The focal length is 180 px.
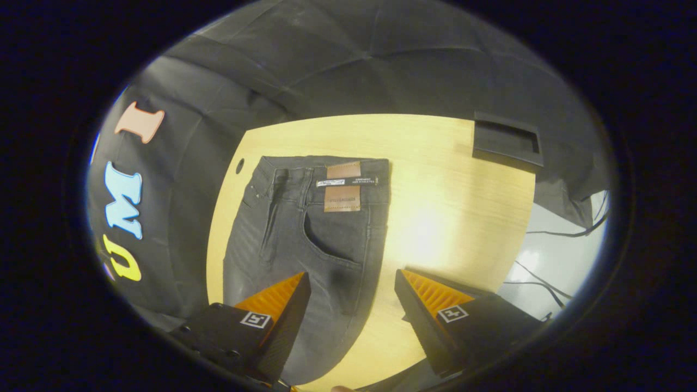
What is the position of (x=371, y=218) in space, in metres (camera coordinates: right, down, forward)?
(0.024, 0.021, 0.184)

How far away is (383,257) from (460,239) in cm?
8.4

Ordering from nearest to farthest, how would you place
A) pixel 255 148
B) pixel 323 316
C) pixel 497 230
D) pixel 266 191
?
pixel 497 230, pixel 323 316, pixel 266 191, pixel 255 148

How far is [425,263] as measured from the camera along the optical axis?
15.2 centimetres

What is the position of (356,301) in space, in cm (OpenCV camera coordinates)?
(0.8, 12.5, 16.2)

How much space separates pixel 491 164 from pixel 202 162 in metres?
0.927

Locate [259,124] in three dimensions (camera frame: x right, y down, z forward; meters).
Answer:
(-0.435, -0.419, 0.694)

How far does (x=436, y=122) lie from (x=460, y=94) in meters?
0.342

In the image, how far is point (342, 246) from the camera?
187 mm

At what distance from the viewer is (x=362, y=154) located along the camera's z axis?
23.0 cm

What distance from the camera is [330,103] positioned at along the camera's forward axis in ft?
1.979

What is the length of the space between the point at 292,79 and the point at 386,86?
0.359 meters

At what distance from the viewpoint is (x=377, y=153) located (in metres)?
0.220

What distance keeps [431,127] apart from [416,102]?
1.252 ft

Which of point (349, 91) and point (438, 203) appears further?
point (349, 91)

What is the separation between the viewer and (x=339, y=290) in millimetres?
169

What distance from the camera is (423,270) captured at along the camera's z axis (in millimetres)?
150

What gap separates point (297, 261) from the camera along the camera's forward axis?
0.679ft

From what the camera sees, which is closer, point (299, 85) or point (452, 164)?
point (452, 164)

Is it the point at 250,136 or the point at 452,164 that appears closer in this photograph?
the point at 452,164

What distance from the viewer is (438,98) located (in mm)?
397

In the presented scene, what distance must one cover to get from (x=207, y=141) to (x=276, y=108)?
15.46 inches

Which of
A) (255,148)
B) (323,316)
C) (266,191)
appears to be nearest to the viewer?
(323,316)
